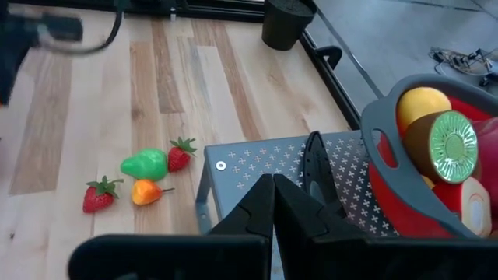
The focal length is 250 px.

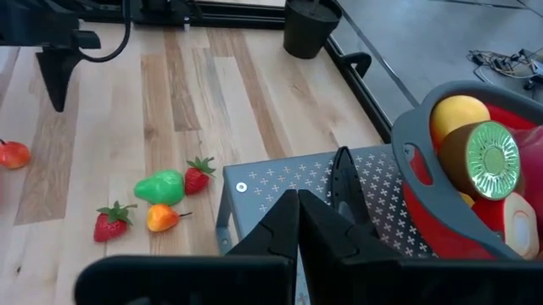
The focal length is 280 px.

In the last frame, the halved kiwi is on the right.
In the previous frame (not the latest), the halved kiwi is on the right.
